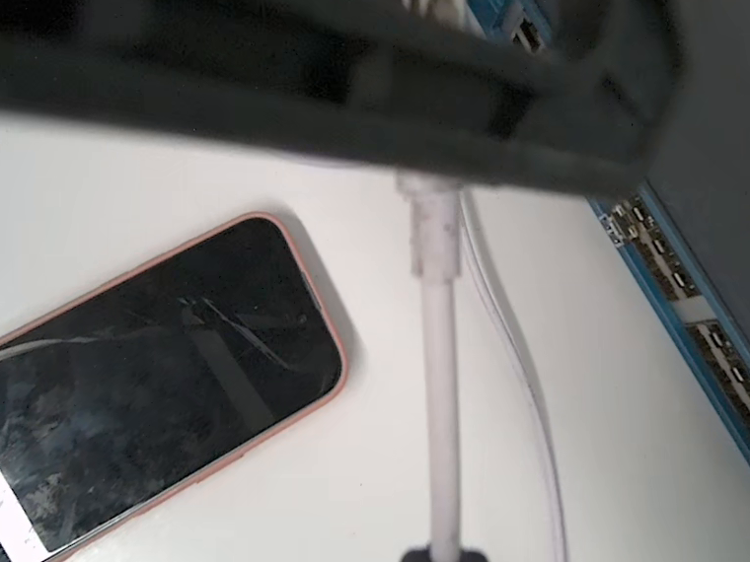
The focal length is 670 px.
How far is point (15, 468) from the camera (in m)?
0.227
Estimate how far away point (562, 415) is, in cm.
26.7
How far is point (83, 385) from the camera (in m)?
0.235
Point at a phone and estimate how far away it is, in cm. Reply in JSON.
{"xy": [64, 426], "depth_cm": 23.2}
